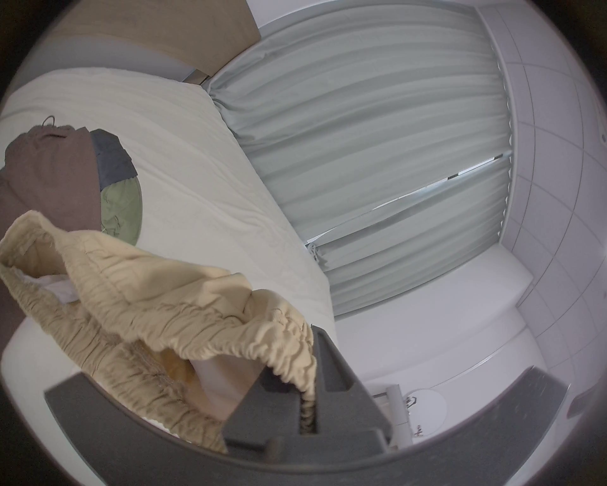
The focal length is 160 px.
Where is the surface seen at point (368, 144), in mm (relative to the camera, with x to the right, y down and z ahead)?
(444, -670, 967)

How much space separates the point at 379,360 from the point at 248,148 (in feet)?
8.460

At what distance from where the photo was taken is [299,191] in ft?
3.885

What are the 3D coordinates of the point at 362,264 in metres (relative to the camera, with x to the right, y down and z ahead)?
(0.620, 0.226, 1.661)

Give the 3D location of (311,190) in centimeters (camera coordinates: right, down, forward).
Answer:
(6.0, -39.4, 117.6)

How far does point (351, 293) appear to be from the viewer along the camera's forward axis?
184.4 cm

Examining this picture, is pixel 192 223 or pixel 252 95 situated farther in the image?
pixel 252 95

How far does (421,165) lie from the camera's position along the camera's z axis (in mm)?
1036

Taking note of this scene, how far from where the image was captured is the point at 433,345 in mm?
1458

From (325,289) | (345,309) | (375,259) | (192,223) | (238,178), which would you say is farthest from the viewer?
(345,309)

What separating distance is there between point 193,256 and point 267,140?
36.54 inches

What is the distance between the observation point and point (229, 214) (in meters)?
0.584

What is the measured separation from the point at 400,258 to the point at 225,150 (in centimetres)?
180.1

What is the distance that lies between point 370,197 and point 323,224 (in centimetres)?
43.3

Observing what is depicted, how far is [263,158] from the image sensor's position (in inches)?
40.33

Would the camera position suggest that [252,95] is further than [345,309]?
No

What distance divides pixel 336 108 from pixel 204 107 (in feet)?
2.538

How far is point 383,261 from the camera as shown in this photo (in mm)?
1634

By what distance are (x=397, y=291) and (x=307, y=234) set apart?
1.423 metres

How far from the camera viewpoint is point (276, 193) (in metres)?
1.189

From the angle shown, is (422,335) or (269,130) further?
(422,335)

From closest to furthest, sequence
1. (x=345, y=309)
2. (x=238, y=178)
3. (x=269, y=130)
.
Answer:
(x=238, y=178)
(x=269, y=130)
(x=345, y=309)

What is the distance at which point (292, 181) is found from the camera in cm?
113.9
